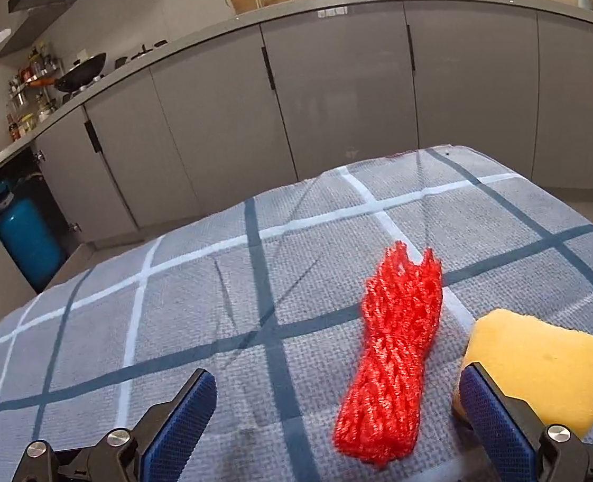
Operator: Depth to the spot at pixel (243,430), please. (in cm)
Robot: 13.8 centimetres
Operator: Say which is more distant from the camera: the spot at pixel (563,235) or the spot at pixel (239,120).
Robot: the spot at pixel (239,120)
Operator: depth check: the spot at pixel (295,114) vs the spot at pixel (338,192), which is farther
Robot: the spot at pixel (295,114)
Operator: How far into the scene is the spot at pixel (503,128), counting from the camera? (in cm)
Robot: 86.9 centimetres
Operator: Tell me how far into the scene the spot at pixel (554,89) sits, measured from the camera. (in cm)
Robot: 72.7 centimetres
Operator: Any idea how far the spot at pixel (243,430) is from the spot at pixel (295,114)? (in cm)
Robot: 100.3 centimetres
